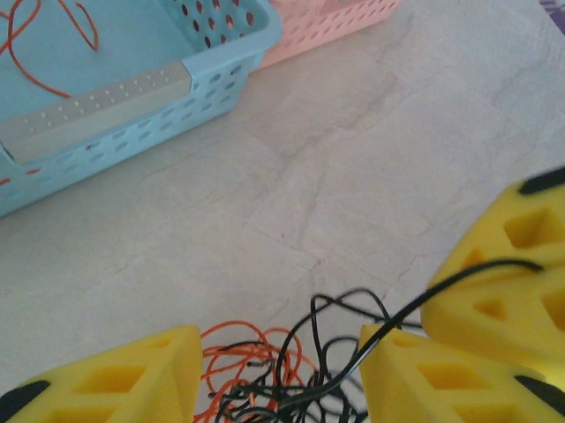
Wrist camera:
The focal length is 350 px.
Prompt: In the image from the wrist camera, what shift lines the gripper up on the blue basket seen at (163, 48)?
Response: Left 8.3 centimeters; up 7.0 centimeters

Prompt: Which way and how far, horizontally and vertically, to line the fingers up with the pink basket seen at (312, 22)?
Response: Right 2.6 centimeters; up 8.7 centimeters

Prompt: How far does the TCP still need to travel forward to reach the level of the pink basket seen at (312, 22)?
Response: 22.0 centimeters

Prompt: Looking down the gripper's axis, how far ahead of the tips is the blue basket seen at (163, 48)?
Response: 21.0 centimeters

